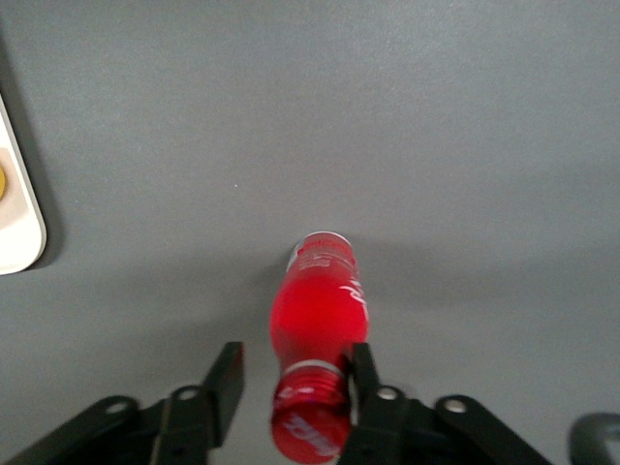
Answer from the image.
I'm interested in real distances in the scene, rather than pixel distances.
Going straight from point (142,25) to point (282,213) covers 16.3 cm.
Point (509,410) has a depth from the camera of 32.5 cm.
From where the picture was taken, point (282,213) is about 28.7 cm away.
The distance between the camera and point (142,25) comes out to 25.7 cm.
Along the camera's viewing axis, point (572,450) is 33.3 cm out.
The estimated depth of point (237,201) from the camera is 28.5 cm.
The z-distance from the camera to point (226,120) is 27.2 cm.
